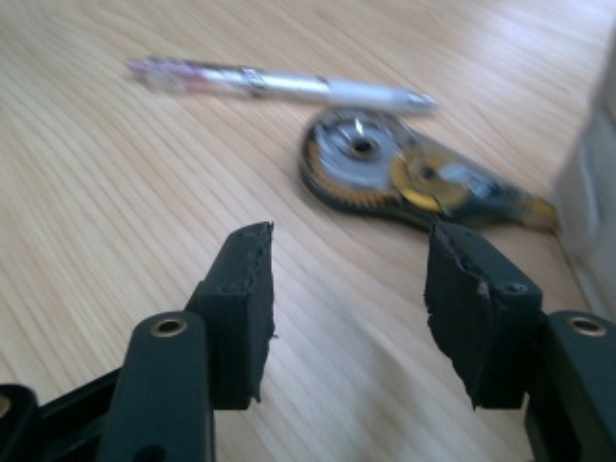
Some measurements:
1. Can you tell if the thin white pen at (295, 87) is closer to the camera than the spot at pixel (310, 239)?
No
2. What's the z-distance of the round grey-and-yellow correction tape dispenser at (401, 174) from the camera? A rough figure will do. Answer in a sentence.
I'd estimate 159 millimetres.
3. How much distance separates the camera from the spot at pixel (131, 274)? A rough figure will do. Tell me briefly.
Around 138 millimetres.
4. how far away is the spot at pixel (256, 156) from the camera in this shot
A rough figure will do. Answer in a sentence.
The depth is 175 millimetres.
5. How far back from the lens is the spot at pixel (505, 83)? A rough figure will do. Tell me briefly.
About 223 millimetres from the camera.
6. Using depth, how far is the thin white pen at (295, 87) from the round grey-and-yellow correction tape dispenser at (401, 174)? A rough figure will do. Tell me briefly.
Estimated: 71 millimetres.
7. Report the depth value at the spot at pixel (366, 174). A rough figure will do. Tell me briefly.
Depth: 159 millimetres.
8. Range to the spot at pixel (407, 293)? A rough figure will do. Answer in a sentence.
The camera is 140 millimetres from the spot at pixel (407, 293).
